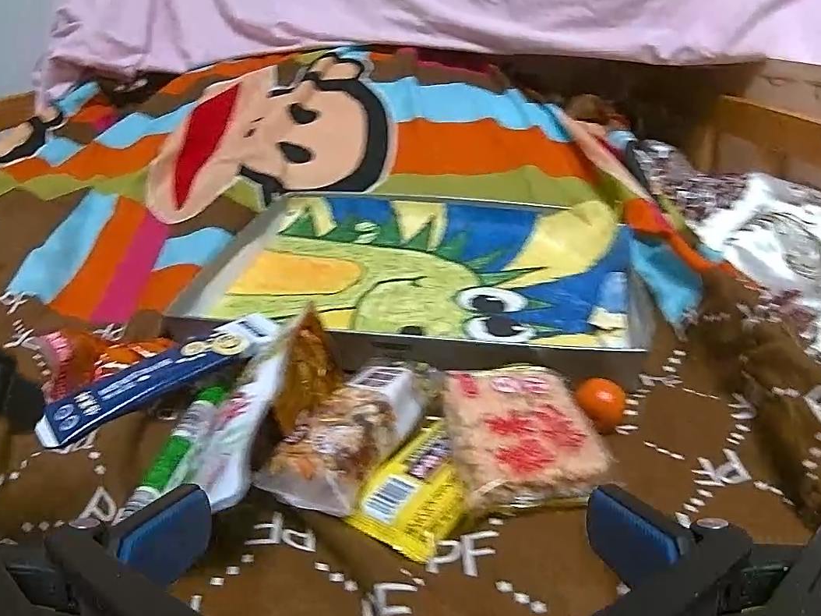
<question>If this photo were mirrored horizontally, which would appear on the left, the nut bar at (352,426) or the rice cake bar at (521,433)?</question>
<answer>the rice cake bar</answer>
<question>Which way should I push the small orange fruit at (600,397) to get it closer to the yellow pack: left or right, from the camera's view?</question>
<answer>left</answer>
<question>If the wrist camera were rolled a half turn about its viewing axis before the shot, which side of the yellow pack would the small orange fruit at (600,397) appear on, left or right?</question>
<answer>left</answer>
